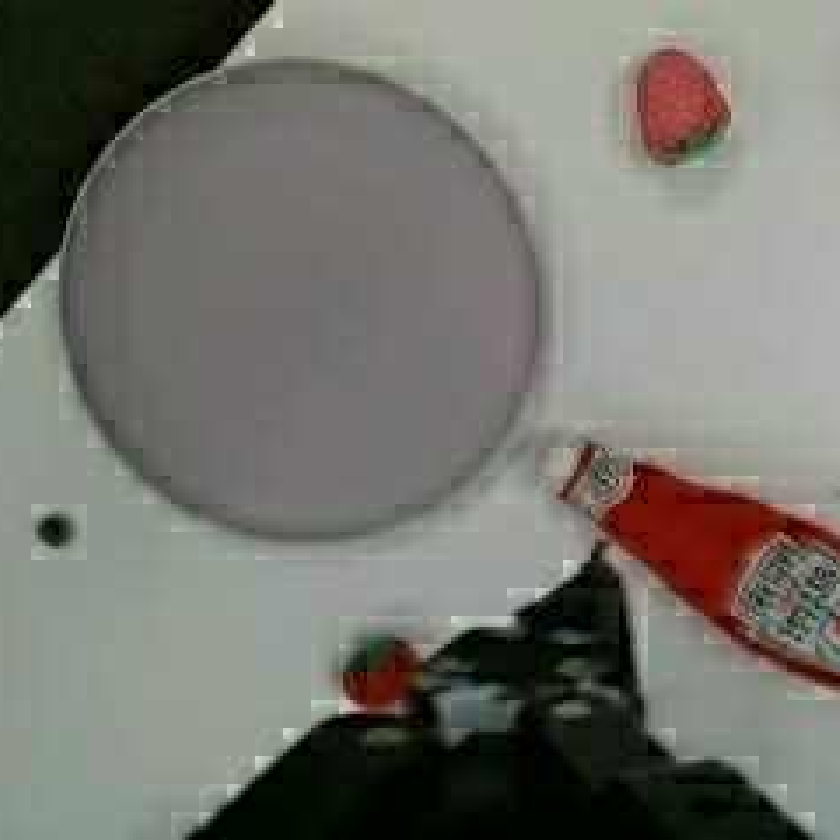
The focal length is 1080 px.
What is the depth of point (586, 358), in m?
0.60
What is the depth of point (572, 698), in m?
0.11
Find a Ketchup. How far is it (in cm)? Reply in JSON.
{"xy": [747, 565], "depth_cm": 55.2}
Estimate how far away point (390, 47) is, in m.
0.59
